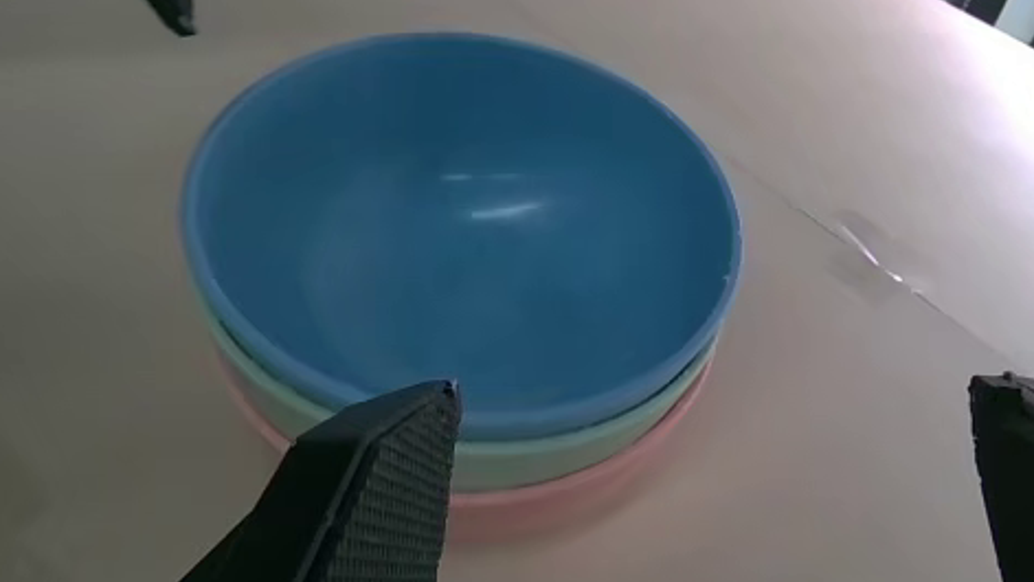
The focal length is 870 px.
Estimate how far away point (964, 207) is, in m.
0.449
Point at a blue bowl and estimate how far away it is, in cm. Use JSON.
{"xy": [464, 227], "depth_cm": 28.8}
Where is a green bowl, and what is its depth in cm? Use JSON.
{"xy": [607, 438], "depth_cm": 20.6}
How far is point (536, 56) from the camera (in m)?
0.280
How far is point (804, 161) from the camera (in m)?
0.442
